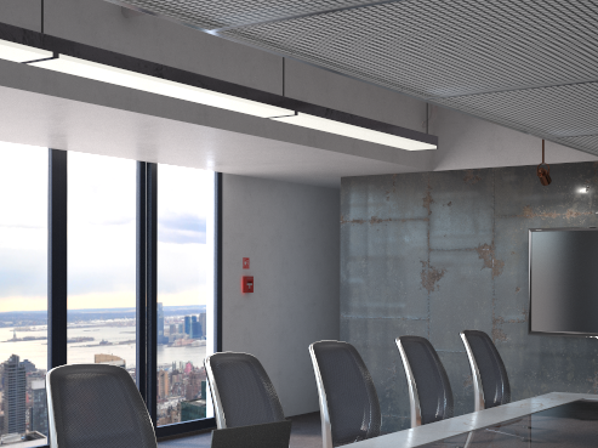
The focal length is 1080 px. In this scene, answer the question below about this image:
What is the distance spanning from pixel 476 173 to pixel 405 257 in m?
1.06

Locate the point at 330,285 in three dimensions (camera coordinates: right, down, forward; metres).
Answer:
(0.36, 0.72, 12.58)

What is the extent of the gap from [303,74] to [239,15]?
5.16m

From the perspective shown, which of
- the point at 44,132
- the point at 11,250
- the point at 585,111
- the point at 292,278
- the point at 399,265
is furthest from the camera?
the point at 292,278

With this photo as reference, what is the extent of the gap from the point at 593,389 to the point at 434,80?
588cm

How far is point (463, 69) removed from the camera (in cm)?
431

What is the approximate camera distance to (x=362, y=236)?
10903 mm

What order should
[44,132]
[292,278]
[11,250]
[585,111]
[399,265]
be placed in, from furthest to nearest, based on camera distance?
1. [292,278]
2. [399,265]
3. [11,250]
4. [44,132]
5. [585,111]

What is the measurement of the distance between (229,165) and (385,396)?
2797mm

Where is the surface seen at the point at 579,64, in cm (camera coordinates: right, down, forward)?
(106, -60, 426)

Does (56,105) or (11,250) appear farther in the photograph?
(11,250)

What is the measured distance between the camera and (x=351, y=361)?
19.1 feet

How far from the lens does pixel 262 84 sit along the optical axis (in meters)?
7.99

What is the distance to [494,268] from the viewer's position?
10186mm

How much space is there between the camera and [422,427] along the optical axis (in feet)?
17.9

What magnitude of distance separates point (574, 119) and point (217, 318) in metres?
5.63

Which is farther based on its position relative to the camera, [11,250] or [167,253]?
[167,253]

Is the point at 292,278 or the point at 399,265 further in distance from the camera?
the point at 292,278

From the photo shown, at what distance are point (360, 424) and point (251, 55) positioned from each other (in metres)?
3.20

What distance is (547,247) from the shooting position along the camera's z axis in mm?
9818

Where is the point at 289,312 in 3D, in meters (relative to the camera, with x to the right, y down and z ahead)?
(-0.11, 0.97, 11.79)

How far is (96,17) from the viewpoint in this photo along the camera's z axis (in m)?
6.42

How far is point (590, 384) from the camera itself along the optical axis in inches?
382
